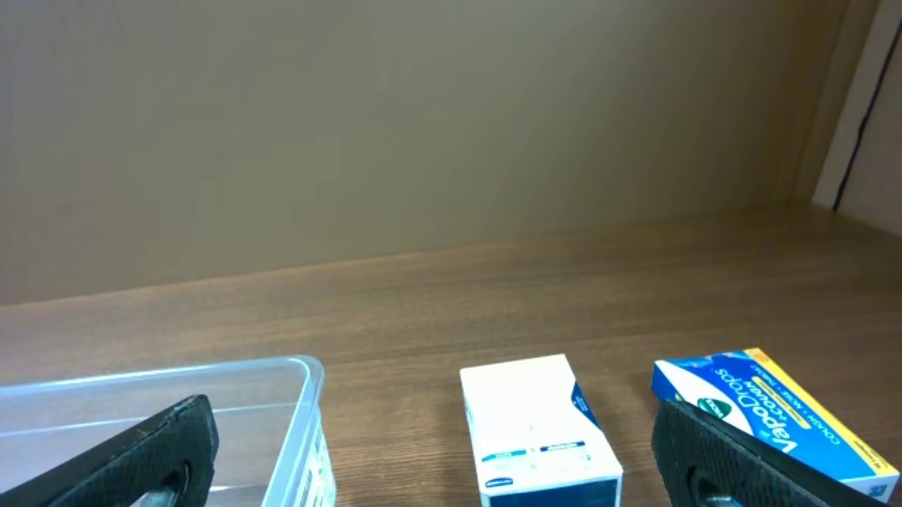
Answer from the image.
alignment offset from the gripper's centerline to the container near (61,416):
238 mm to the left / 136 mm down
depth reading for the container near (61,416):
278 mm
